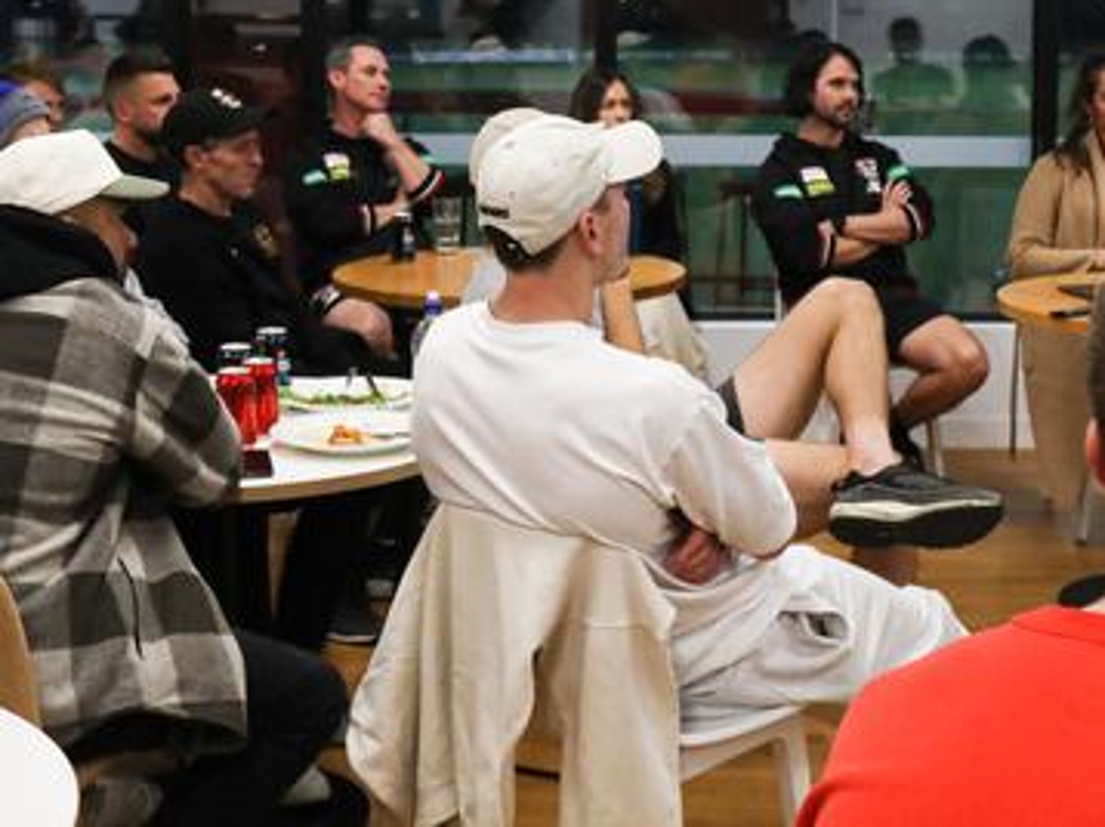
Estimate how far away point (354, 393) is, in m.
3.482
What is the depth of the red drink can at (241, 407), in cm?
311.3
